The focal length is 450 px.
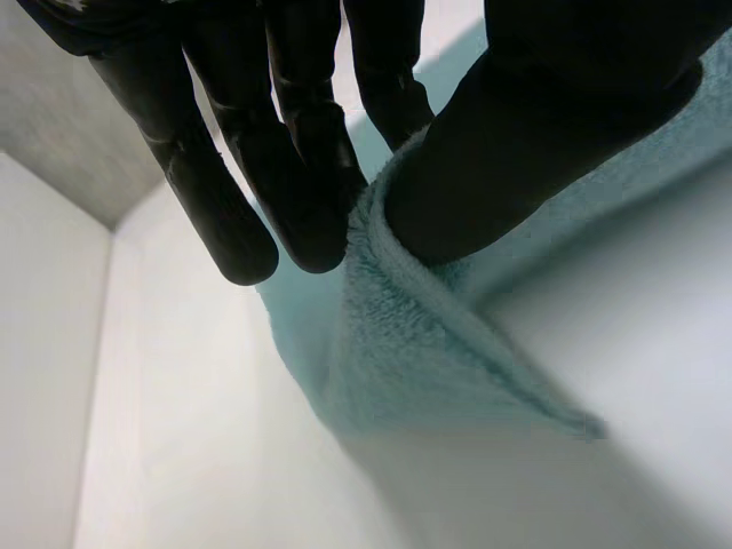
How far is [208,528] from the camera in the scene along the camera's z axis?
0.244m

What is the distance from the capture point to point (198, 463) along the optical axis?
0.279m

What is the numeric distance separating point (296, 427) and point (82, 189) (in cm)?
63.0

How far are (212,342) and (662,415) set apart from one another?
0.301 metres

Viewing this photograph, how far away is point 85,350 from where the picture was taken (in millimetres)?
454

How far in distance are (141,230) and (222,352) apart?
15.24 inches

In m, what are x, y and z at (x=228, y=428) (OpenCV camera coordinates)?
(-0.088, 0.095, 0.283)

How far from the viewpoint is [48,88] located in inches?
23.95

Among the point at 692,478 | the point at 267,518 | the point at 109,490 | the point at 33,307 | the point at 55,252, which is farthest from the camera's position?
the point at 55,252

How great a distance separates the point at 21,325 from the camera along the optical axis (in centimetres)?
41.1

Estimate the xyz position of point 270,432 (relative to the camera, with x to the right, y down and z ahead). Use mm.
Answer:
(-56, 90, 260)

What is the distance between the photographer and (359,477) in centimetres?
21.2

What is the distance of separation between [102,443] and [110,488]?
0.055 m

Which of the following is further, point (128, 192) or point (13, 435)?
point (128, 192)

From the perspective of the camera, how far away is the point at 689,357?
0.165 meters

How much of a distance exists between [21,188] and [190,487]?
52.6 centimetres

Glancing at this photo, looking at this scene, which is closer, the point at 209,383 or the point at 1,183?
the point at 209,383

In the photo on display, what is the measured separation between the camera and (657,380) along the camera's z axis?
0.166 metres

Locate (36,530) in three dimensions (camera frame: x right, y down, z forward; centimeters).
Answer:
(-22.1, 16.8, 29.8)

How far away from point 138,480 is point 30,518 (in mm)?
76

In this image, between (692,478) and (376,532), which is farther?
(376,532)

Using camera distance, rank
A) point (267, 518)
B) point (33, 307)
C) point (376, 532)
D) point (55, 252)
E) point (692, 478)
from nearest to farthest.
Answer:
1. point (692, 478)
2. point (376, 532)
3. point (267, 518)
4. point (33, 307)
5. point (55, 252)

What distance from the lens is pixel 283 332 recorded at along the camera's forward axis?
12.14 inches
